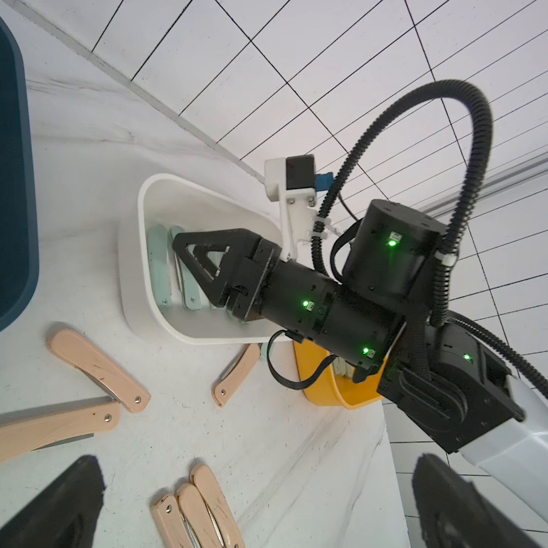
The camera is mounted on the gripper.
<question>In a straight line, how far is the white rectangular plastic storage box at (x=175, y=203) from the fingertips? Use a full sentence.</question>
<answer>The distance separating the white rectangular plastic storage box at (x=175, y=203) from the fingertips is 31 cm.</answer>
